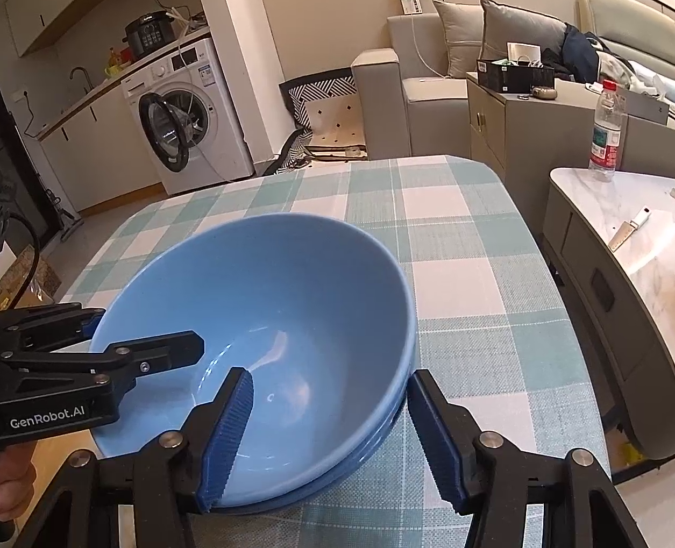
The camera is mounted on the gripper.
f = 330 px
> Could you estimate how far the spot at pixel <409, 99> is from the camera? Use inches. Digits only.
46.3
> Could you estimate how far the blue bowls at <270, 299> is from the camera? Use inches. Digits only.
8.0
> Could you estimate how far the spot at pixel <385, 476> is from the camera? Use inches. Digits only.
6.9
> Could you estimate how far the spot at pixel <318, 321> is from the camera? Use inches. Digits only.
7.5
> Could you estimate how far the spot at pixel <566, 61> is from the camera? Use inches. Digits only.
37.9
